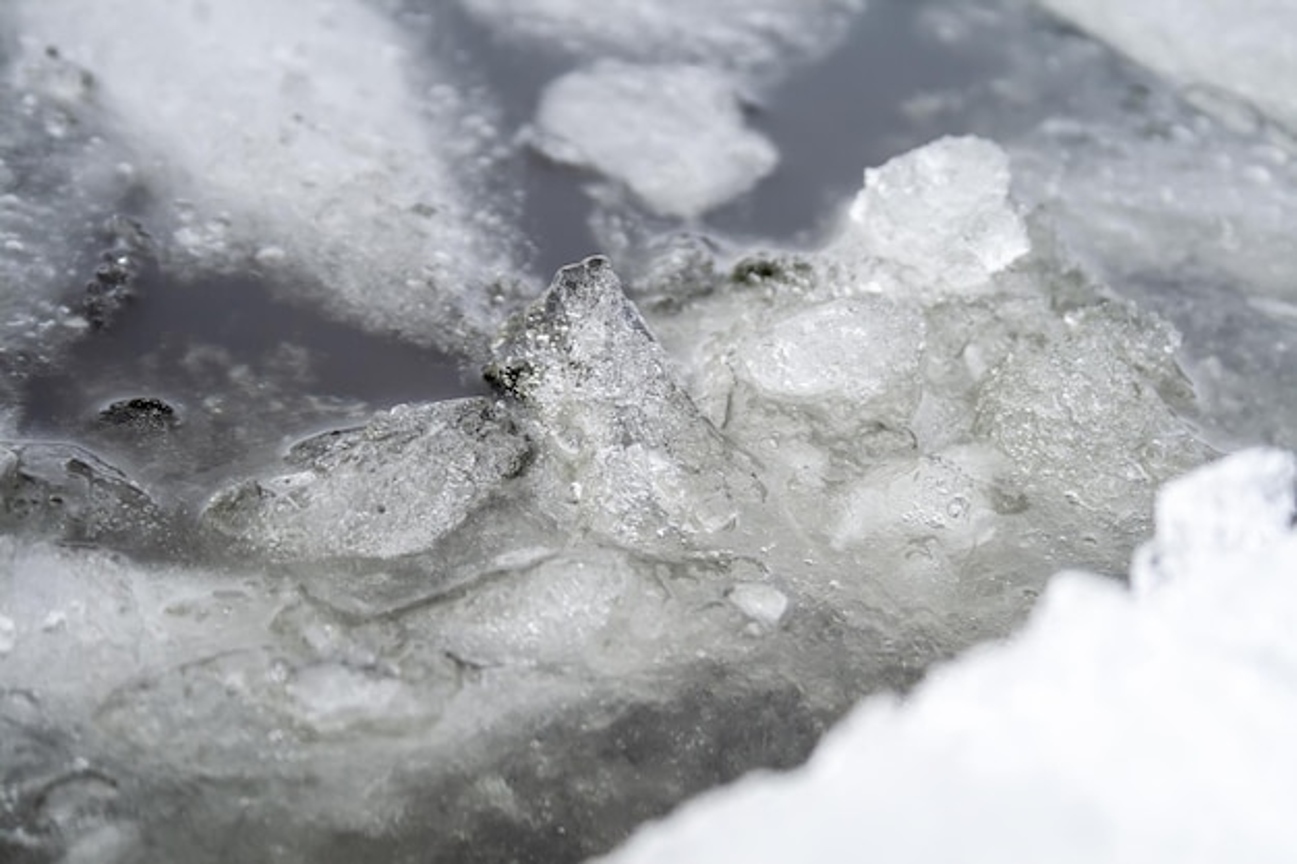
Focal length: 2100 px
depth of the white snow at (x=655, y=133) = 137 centimetres
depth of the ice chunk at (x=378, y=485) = 108 centimetres
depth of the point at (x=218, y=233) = 123 centimetres
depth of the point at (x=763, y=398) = 116 centimetres
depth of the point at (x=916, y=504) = 110 centimetres
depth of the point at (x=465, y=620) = 103 centimetres
